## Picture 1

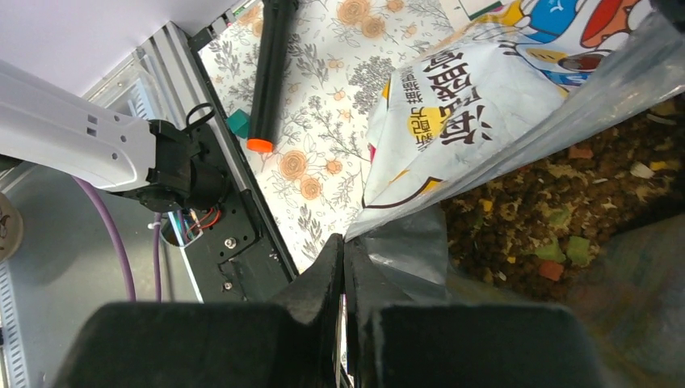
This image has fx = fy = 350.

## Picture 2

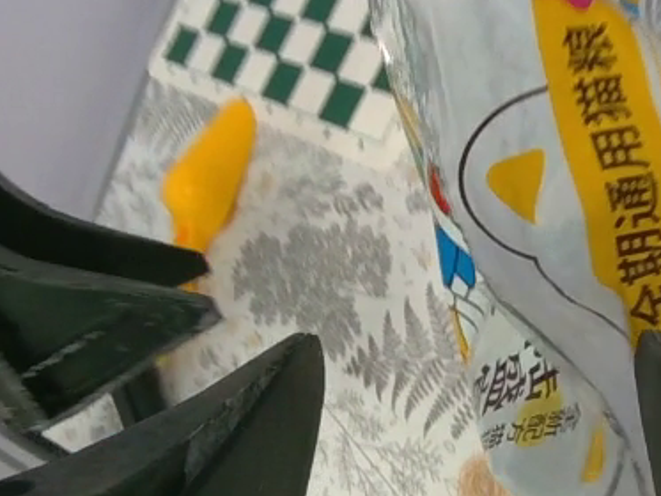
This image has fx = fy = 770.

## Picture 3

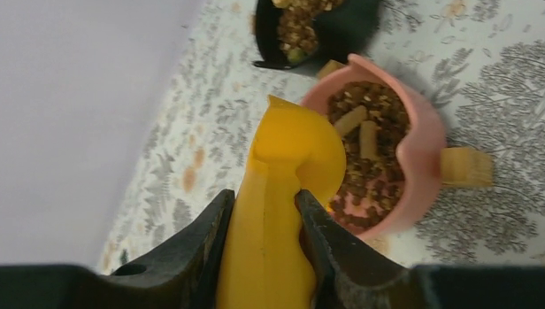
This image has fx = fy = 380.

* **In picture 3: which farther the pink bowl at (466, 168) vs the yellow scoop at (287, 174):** pink bowl
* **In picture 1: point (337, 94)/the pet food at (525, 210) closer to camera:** pet food at (525, 210)
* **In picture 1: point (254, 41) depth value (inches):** 19.9
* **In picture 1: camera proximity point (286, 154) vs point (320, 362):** point (320, 362)
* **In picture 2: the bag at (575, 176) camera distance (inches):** 8.6
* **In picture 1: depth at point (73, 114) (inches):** 10.6
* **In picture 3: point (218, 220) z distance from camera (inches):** 4.3
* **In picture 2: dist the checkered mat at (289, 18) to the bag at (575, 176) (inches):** 19.9
